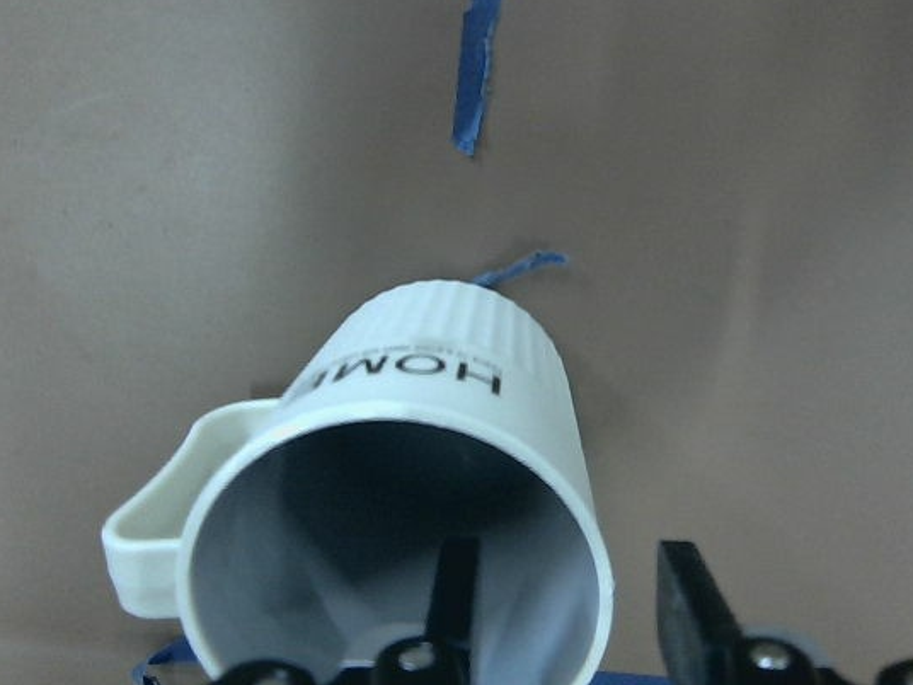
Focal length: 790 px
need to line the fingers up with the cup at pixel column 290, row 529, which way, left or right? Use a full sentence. To bring the tool in line with the cup, nudge it left.
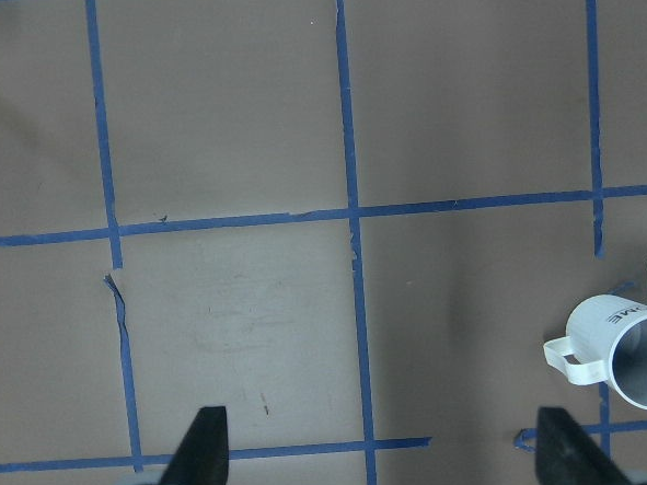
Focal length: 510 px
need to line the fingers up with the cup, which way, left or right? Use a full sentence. To bring the tool in line with the cup, nudge it right.
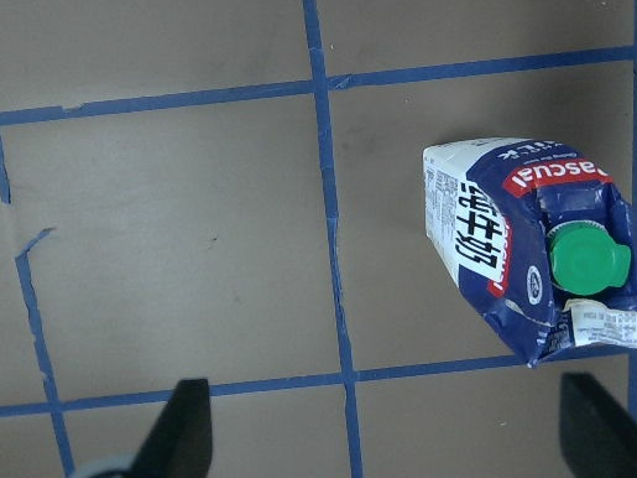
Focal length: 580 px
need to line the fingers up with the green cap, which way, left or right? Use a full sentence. To bring the tool in line with the green cap, nudge it right.
